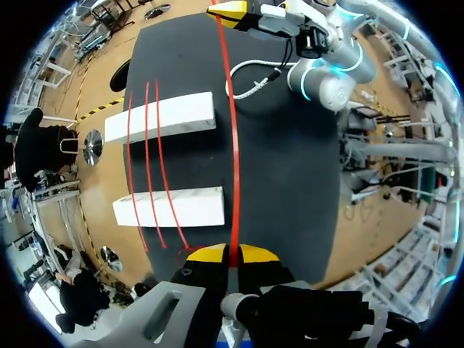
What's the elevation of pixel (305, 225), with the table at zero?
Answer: It's 0.0 inches up.
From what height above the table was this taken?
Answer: It's 16.1 inches up.
